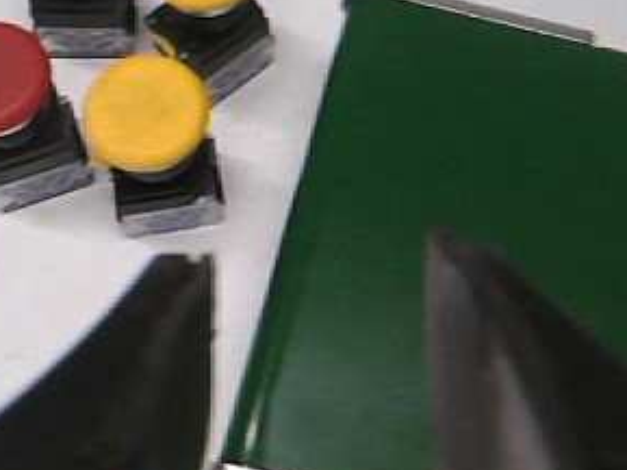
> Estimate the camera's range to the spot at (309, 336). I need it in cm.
30.1 centimeters
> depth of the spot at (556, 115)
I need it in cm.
32.5 centimeters
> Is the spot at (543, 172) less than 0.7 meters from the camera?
Yes
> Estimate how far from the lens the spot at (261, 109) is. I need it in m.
0.398 meters
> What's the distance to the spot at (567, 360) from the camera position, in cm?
9.4 centimeters
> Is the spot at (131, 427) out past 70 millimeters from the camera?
Yes
